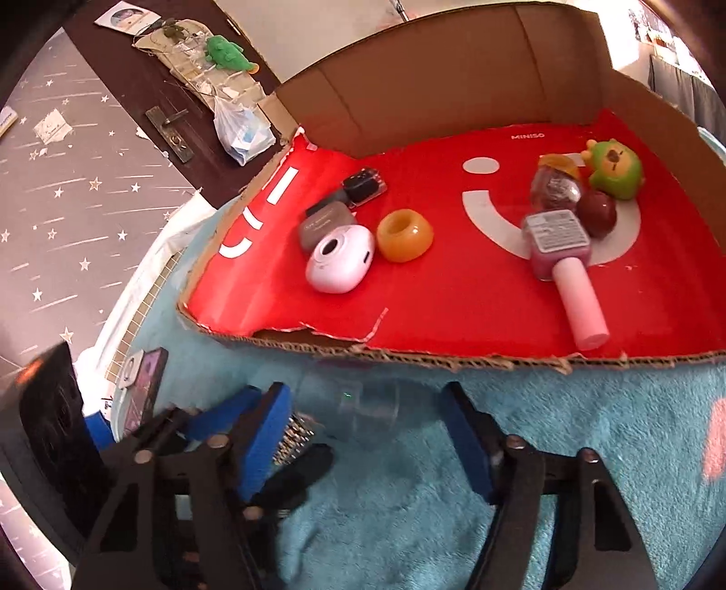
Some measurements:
Estimate, in the real 3D scene, the distance from the spot at <213, 391> to the spot at <416, 136>.
0.328 m
What depth does the camera see the spot at <416, 136> at?
0.260 m
Tell me the distance from the viewpoint to the spot at <357, 303>.
0.175 m
